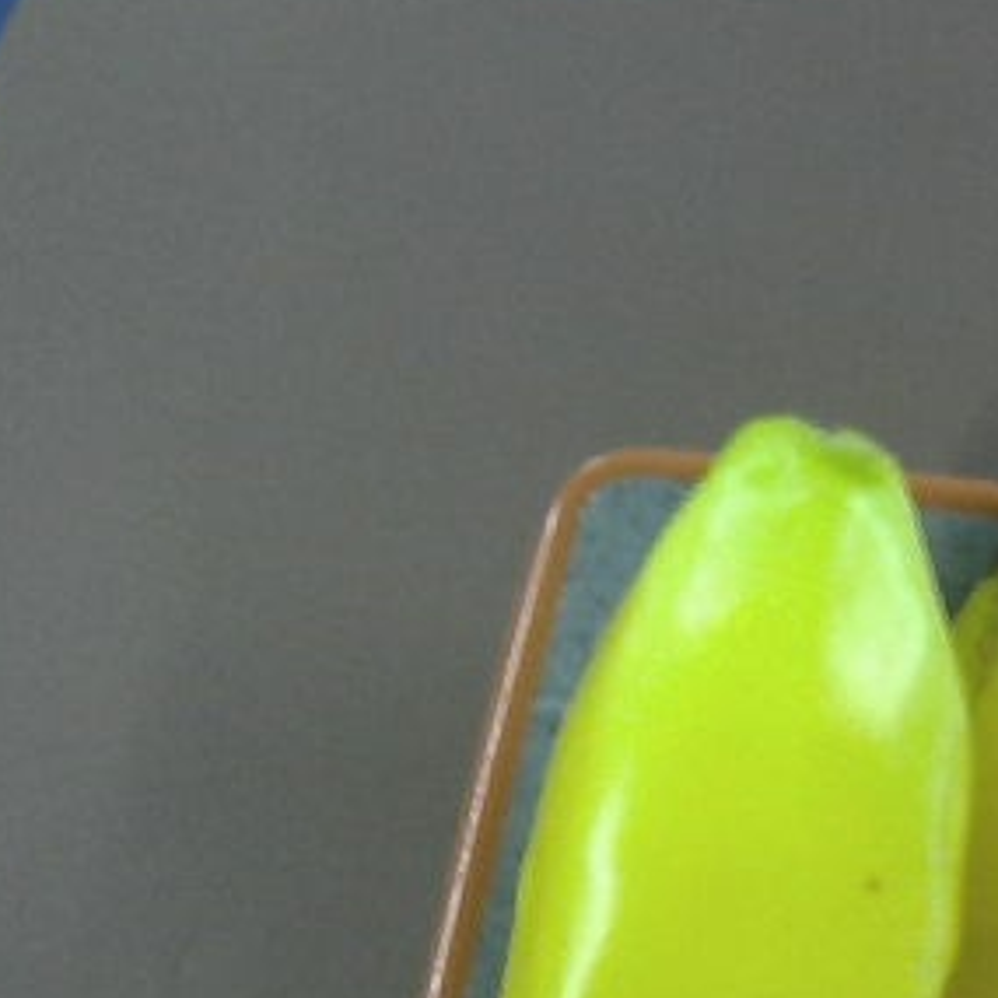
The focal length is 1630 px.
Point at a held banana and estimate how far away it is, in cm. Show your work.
Position in the image: (702, 915)
Edges: (520, 897), (950, 957)
Apparent span = √((950 - 520)² + (957 - 897)²) = 434 px
Physical span ≈ 3.3 cm
Depth = focal length · physical span / apparent span = 1630 · 3.3 / 434 = 12.4 cm
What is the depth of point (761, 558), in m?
0.121
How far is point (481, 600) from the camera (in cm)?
24.0
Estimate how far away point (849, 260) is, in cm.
23.7
